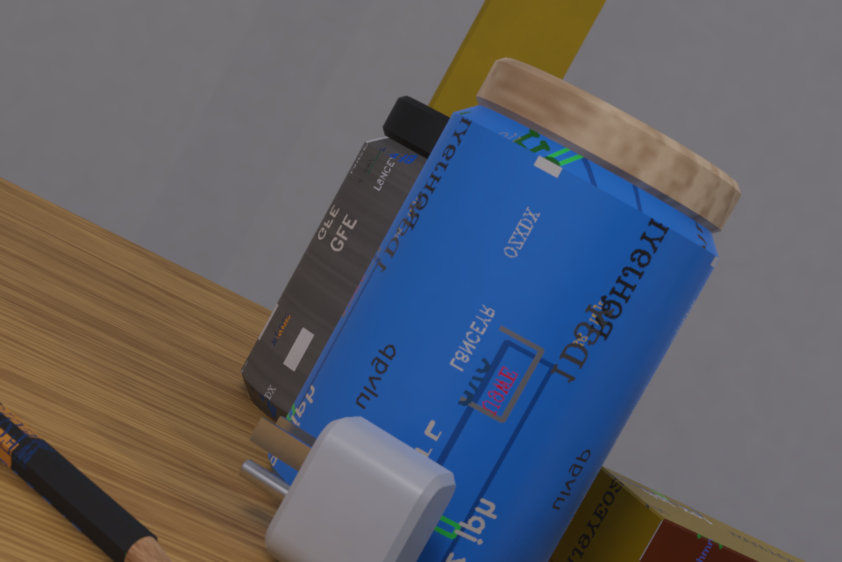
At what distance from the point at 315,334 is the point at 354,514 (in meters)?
0.151

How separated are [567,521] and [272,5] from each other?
11.988 feet

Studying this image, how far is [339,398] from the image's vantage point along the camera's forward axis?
415mm

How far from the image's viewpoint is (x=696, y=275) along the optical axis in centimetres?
41.6

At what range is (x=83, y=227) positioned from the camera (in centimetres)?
68.1

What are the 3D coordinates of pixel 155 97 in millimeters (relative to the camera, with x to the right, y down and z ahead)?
(-659, -454, 3921)

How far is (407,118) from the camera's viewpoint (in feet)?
1.669

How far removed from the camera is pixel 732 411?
5.109 m

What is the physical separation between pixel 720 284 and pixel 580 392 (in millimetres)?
4600

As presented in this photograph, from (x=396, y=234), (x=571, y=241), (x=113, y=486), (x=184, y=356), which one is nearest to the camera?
(x=113, y=486)

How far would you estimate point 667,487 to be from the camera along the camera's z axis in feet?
16.699

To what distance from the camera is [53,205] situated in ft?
2.277

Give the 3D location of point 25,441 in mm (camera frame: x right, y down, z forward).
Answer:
(-83, 33, 330)

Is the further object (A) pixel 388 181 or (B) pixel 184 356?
(B) pixel 184 356

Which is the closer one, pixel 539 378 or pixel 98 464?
pixel 98 464

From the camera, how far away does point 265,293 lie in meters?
4.228
